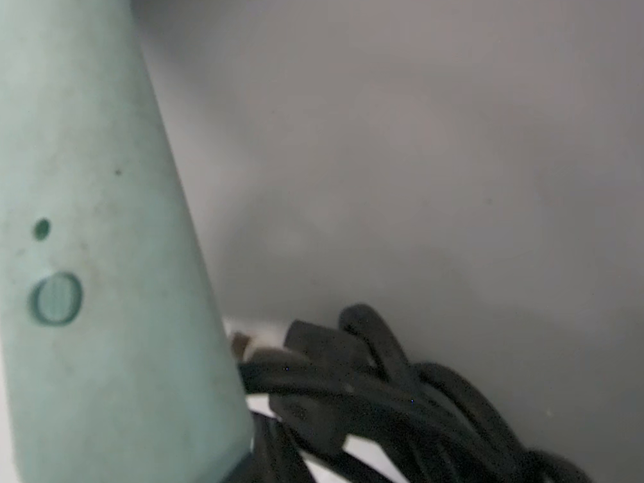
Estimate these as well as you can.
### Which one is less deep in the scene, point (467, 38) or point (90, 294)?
point (90, 294)

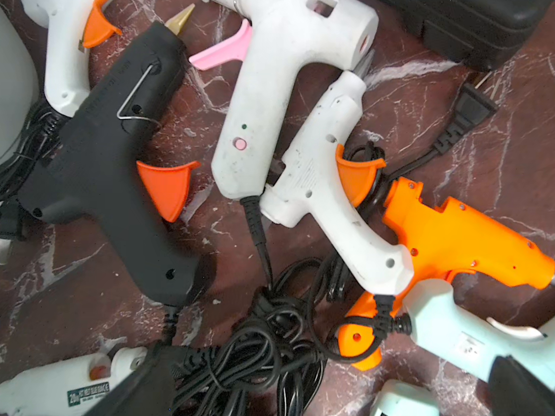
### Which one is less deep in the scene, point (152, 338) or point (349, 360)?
point (349, 360)

